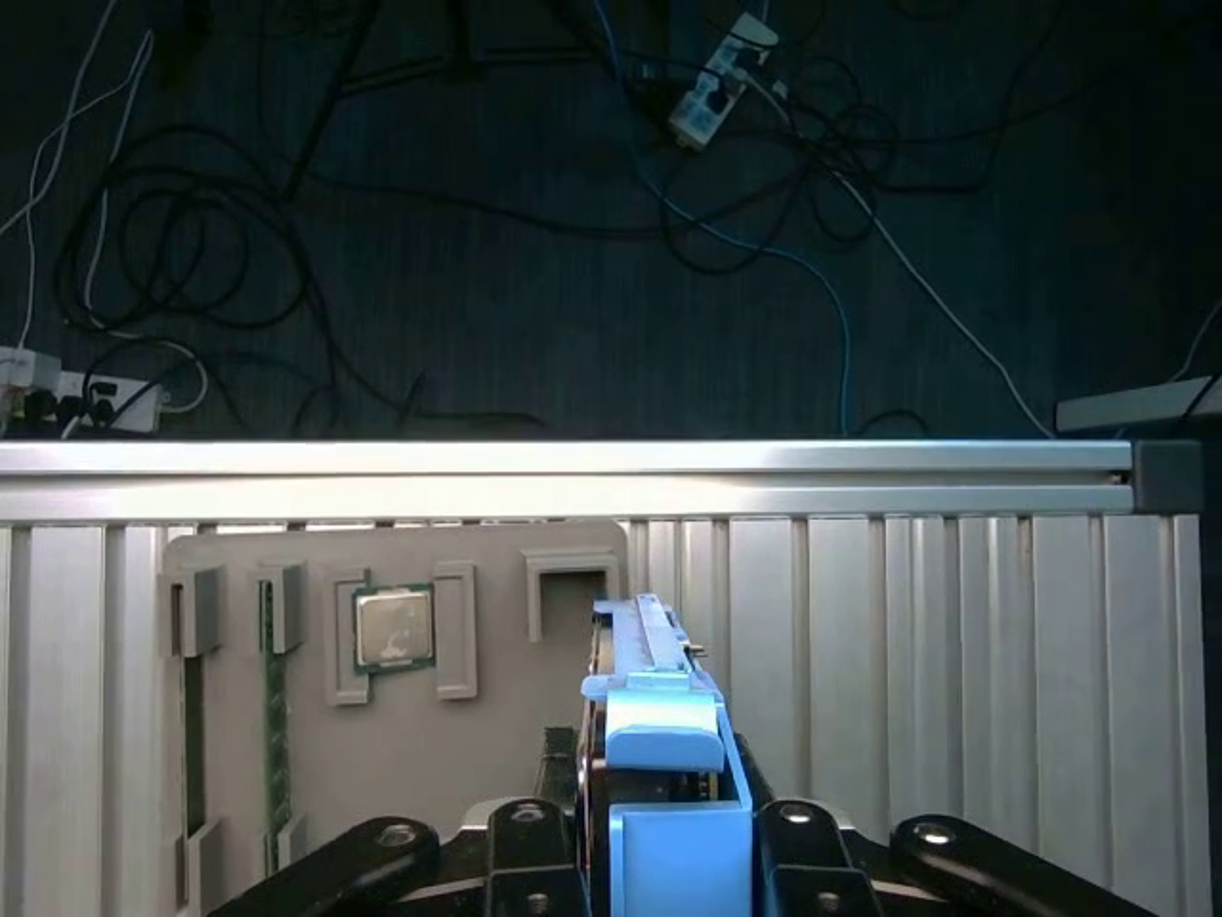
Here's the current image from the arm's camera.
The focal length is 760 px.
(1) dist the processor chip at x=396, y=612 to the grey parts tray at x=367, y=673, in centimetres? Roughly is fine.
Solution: 3 centimetres
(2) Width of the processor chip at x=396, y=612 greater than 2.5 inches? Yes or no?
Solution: No
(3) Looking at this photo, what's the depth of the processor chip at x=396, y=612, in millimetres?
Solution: 333 millimetres
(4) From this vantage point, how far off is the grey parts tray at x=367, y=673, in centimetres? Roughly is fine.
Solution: 33 centimetres
